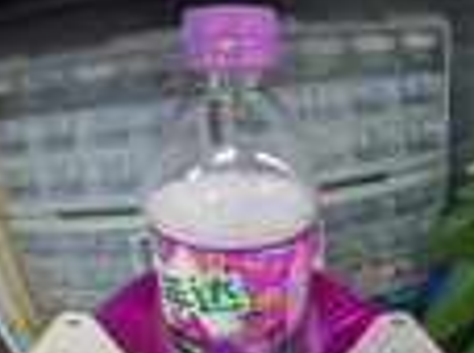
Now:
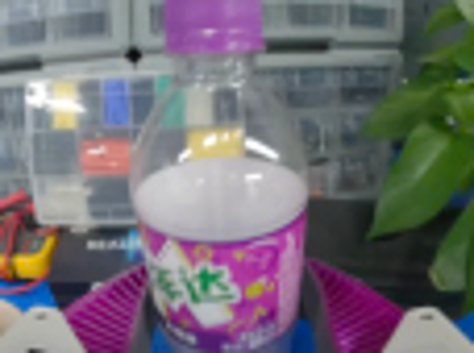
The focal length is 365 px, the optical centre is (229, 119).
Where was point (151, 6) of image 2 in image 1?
hidden
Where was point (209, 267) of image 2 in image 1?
moved
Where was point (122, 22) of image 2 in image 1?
hidden
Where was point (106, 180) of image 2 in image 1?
hidden
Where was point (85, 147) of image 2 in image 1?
hidden
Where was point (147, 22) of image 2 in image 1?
hidden
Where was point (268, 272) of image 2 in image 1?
moved
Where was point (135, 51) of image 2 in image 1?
hidden
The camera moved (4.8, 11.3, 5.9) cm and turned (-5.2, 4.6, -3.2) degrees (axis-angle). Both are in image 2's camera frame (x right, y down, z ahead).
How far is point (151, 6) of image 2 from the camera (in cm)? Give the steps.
Same point in image 1: hidden, so can't triangulate
Estimated depth ≈ 31.5 cm
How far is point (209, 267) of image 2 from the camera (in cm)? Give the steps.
Same point in image 1: it moved, so can't triangulate
Estimated depth ≈ 9.9 cm
